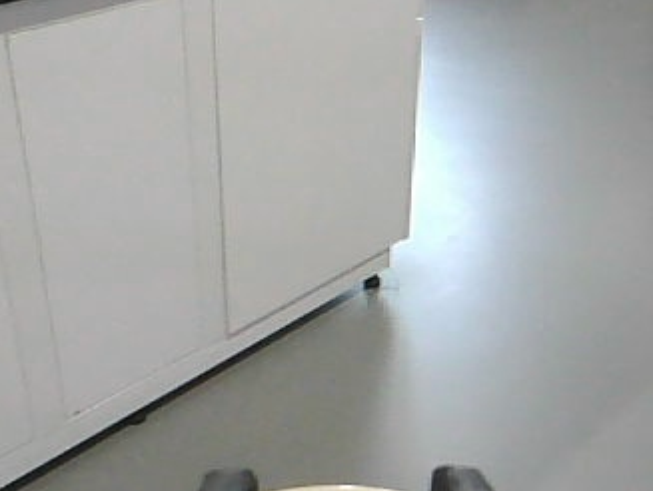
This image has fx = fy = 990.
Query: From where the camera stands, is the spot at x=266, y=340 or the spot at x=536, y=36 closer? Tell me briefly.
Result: The spot at x=266, y=340 is closer to the camera.
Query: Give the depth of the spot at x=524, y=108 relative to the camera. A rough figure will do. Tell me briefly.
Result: Roughly 10 ft.
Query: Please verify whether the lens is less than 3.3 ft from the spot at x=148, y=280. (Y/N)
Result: N
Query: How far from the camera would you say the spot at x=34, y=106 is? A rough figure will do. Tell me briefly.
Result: Estimated at 4 ft.
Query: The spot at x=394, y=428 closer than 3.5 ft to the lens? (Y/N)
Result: N
